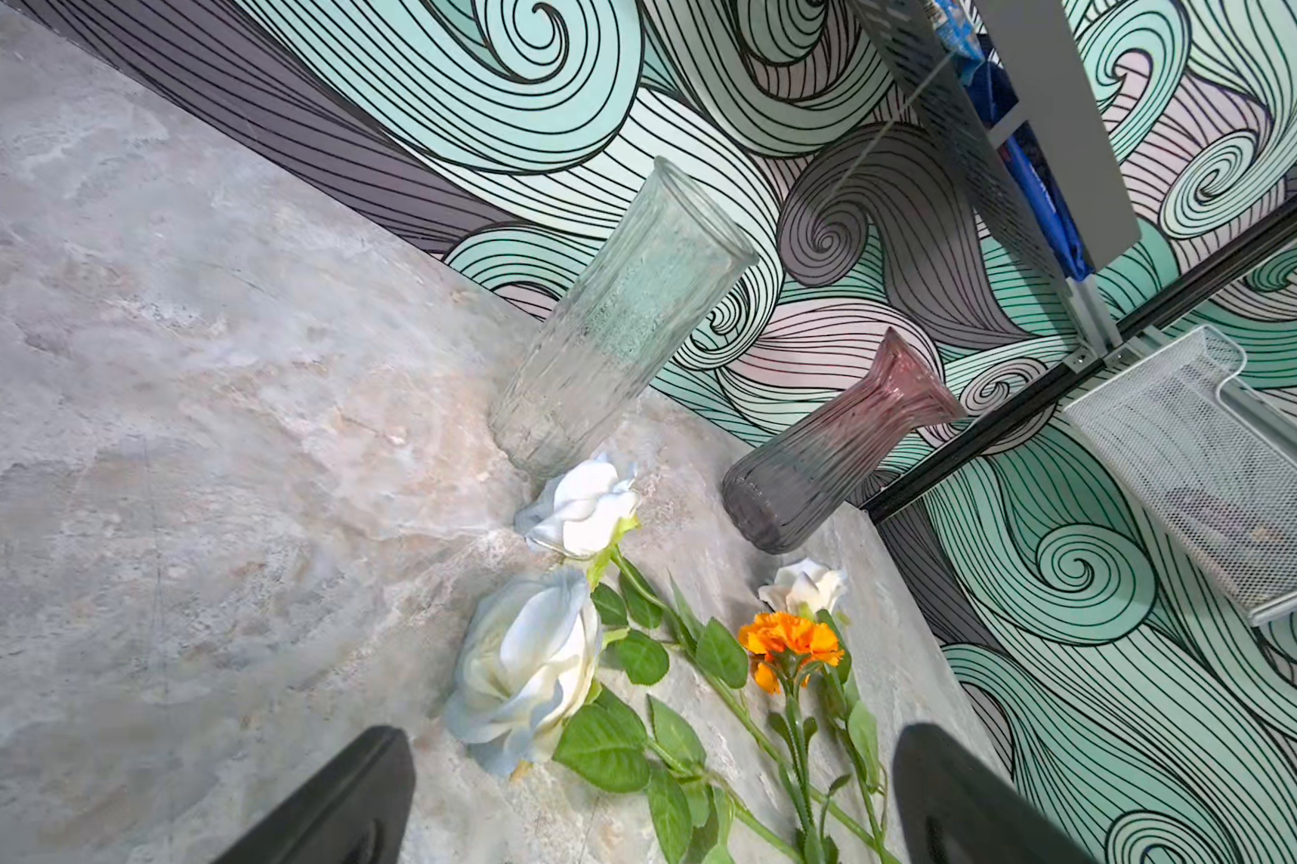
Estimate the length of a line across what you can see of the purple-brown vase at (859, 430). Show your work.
Actual size ~ 21.9 cm
Edges: (742, 533), (930, 369)
Apparent size = sqrt((930 - 742)**2 + (533 - 369)**2) = 249 px
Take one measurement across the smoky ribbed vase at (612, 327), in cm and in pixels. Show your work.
Actual size ~ 7.3 cm
Edges: (565, 295), (664, 363)
Apparent size = sqrt((664 - 565)**2 + (363 - 295)**2) = 120 px
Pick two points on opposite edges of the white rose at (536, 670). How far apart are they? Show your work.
Actual size ~ 6.2 cm
Edges: (462, 646), (589, 688)
Apparent size = sqrt((589 - 462)**2 + (688 - 646)**2) = 134 px
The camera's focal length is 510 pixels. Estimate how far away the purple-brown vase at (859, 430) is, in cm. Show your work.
Depth = focal length * actual size / apparent size = 510 * 21.9 / 249 = 44.9 cm
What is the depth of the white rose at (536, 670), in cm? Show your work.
Depth = focal length * actual size / apparent size = 510 * 6.2 / 134 = 23.6 cm
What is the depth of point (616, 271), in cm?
29.6
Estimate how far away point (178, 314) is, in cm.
26.1
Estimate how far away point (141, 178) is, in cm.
29.6
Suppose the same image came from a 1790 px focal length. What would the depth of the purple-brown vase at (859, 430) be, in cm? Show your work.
Depth = focal length * actual size / apparent size = 1790 * 21.9 / 249 = 157.4 cm
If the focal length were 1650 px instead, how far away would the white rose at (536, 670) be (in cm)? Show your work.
Depth = focal length * actual size / apparent size = 1650 * 6.2 / 134 = 76.3 cm
